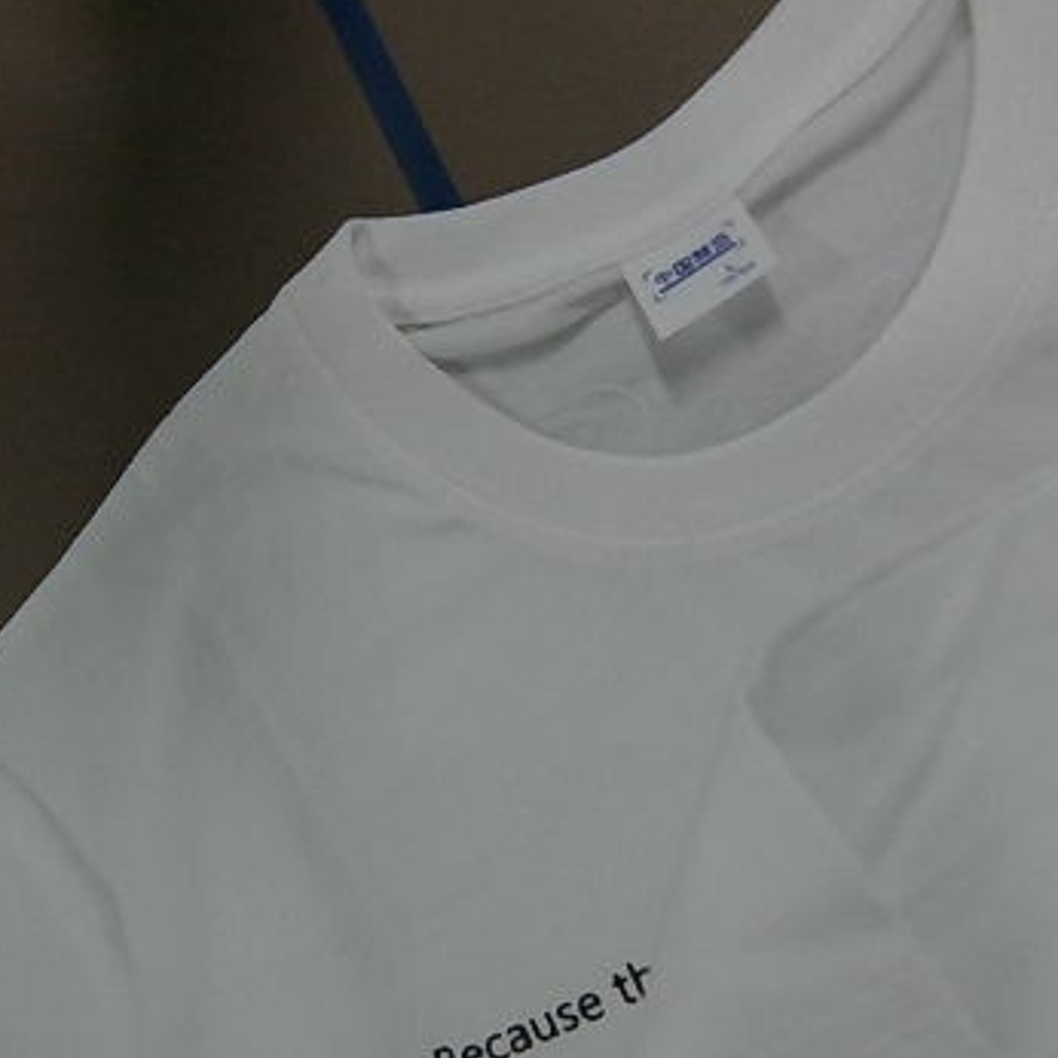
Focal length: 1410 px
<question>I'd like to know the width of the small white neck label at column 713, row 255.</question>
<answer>0.7 in.</answer>
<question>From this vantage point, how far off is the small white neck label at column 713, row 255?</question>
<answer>12.9 in.</answer>
